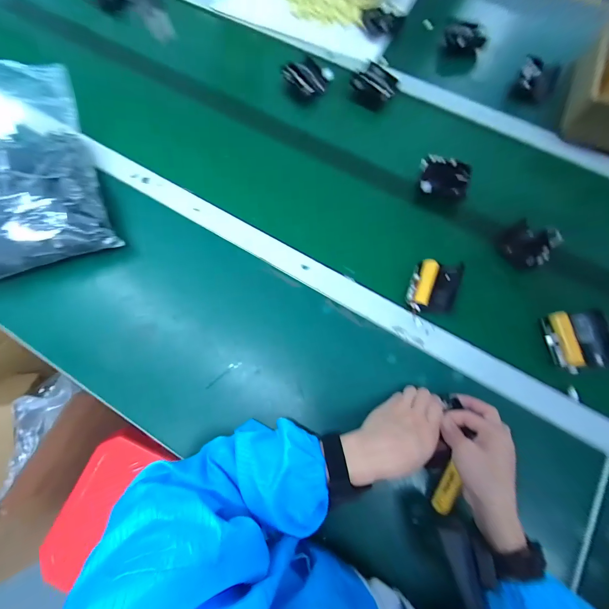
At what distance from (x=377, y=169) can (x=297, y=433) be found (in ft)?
1.624

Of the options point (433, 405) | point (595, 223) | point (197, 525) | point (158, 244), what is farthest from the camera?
point (595, 223)

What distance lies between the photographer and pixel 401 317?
529mm

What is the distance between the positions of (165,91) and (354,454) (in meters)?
0.705

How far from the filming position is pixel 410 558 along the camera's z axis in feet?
1.199

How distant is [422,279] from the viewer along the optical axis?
0.462 meters

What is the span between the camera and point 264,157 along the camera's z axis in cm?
63.7

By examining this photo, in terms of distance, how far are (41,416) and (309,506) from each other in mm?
792

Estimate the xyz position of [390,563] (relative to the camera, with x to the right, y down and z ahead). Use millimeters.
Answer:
(103, 311, 364)

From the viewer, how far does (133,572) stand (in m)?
0.208

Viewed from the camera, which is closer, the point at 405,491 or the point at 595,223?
the point at 405,491

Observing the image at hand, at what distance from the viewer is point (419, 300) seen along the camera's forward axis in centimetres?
45.0

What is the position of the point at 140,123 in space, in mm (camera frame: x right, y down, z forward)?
(-319, -351, 590)

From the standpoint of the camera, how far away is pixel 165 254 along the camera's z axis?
0.522 metres

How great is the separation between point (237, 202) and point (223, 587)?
2.067 ft

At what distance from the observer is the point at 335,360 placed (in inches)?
19.27

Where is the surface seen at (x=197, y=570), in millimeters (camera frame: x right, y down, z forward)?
(-78, 193, 220)

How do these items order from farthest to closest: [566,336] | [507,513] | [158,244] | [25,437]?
[25,437] → [158,244] → [566,336] → [507,513]

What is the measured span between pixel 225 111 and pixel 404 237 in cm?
43.7

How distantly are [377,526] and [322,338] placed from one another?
0.846 feet

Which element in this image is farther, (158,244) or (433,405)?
(158,244)

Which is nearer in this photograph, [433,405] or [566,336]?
[433,405]

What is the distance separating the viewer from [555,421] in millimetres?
408
